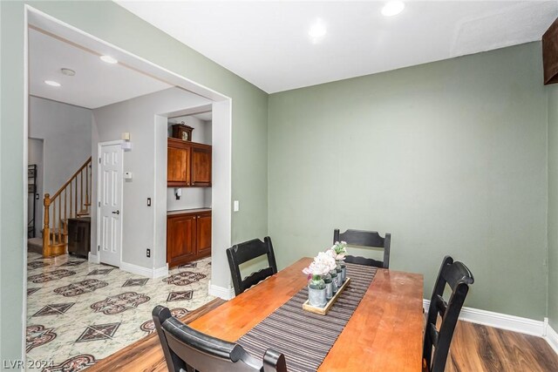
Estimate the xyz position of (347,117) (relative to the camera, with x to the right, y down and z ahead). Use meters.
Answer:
(0.87, -0.87, 3.30)

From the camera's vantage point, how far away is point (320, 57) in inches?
110

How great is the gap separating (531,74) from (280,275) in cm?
298

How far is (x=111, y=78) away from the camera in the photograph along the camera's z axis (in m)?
3.42

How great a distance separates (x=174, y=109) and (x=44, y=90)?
201 cm

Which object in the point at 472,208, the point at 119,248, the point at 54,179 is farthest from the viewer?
the point at 54,179

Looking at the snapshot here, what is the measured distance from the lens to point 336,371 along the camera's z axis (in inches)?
37.1

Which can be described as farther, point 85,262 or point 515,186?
point 85,262

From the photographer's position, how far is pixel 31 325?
264cm

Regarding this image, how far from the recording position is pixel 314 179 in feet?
11.6

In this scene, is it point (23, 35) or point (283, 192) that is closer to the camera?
point (23, 35)

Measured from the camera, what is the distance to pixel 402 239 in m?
2.97

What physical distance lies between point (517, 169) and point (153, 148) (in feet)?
14.7

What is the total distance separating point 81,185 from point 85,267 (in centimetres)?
251

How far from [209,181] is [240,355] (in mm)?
5243

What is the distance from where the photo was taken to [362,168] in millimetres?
3207

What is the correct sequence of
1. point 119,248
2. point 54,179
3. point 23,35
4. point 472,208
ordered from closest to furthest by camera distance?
point 23,35, point 472,208, point 119,248, point 54,179

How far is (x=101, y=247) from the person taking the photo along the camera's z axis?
4.64m

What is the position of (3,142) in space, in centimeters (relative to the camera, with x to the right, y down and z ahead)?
(-150, -24, 142)

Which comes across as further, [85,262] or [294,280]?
[85,262]

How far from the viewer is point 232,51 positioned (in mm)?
2680

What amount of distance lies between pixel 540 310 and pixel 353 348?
2.55 m

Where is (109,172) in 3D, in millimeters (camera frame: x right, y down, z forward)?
(-2979, -230, 4570)
